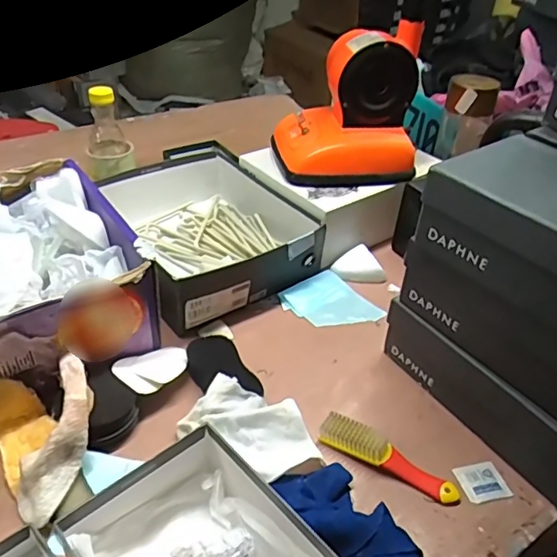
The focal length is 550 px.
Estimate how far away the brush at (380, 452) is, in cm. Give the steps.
Edge pixels: (321, 424), (460, 495)
Actual size across the view ≈ 17.2 cm
Apparent size = sqrt((460 - 321)^2 + (495 - 424)^2) = 156 px
Depth = focal length * actual size / apparent size = 550 * 17.2 / 156 = 60.6 cm
